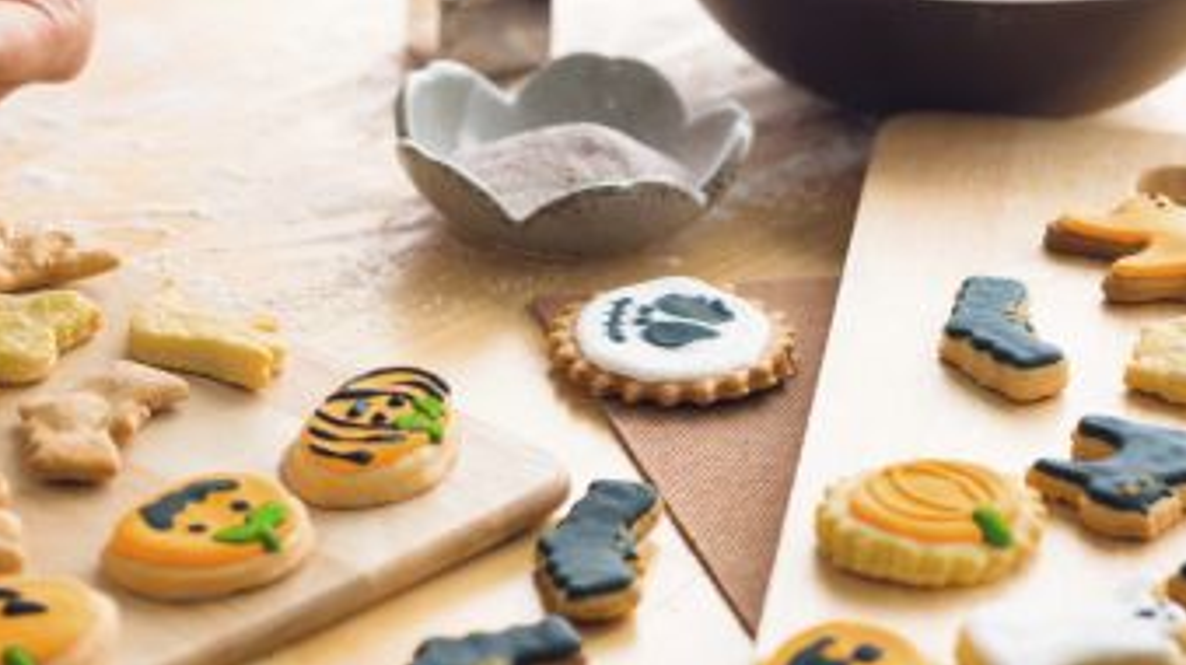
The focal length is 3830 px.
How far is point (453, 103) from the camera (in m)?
1.088
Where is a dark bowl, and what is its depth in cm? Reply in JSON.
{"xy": [963, 29], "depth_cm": 104.9}
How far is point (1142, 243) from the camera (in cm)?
99.2
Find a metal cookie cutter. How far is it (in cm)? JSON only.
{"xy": [477, 8], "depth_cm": 113.7}
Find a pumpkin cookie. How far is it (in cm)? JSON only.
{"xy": [669, 344], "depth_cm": 96.6}
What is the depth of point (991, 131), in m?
1.060
